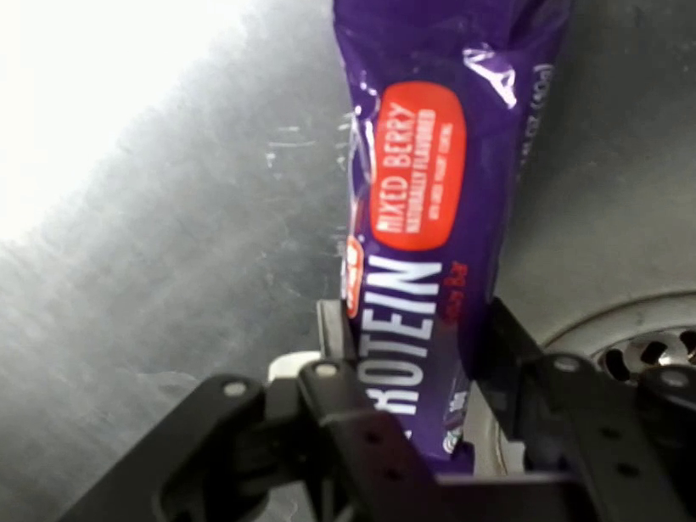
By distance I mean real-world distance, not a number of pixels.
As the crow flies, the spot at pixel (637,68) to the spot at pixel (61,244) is 6.8 inches.
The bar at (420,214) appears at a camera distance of 5.2 inches.
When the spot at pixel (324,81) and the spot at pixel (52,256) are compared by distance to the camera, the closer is the spot at pixel (324,81).
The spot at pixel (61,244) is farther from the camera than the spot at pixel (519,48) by 3.2 inches.
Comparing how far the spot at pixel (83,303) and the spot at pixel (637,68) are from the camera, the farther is the spot at pixel (83,303).
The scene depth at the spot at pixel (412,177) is 5.1 inches.
